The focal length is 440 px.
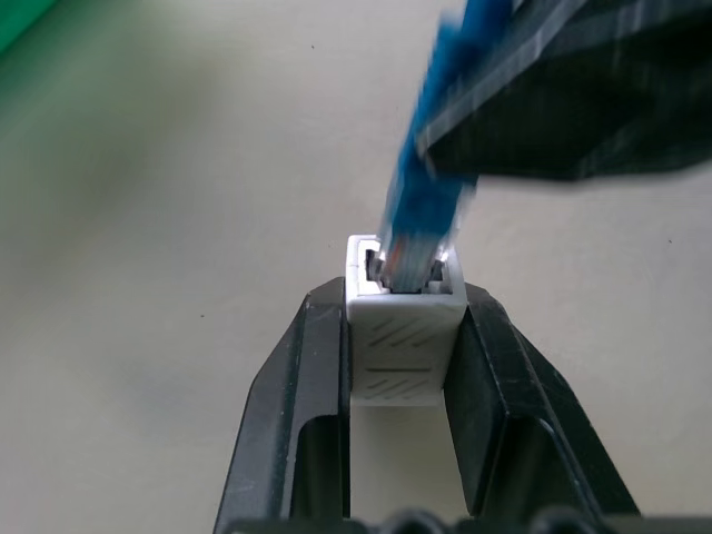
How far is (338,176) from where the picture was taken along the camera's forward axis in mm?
130

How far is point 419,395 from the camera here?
0.293 ft

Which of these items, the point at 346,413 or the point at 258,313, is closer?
the point at 346,413

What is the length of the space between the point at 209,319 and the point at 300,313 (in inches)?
1.78

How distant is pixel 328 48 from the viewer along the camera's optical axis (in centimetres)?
15.1

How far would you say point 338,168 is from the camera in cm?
13.1

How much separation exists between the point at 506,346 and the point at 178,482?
0.08m

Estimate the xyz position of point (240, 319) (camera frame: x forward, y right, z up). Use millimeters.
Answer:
(112, -29, -13)

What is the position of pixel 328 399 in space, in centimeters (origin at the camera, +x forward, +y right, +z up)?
(6.2, -0.4, -1.9)

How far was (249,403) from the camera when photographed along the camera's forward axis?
0.210ft

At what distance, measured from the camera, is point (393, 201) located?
6.8 centimetres

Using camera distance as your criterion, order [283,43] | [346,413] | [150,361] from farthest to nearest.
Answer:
1. [283,43]
2. [150,361]
3. [346,413]

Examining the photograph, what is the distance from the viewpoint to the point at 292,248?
120mm

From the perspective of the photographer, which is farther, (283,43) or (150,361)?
(283,43)

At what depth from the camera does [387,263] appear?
2.95 inches

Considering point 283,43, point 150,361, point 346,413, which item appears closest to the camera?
point 346,413

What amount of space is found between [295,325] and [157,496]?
2.22 inches

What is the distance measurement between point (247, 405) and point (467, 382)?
0.118 ft

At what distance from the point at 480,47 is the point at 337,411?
5.5 cm

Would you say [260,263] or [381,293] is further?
[260,263]

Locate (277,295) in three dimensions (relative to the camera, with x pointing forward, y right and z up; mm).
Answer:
(114, -20, -7)

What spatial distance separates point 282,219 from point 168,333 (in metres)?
0.04

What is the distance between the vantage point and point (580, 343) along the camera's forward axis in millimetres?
111
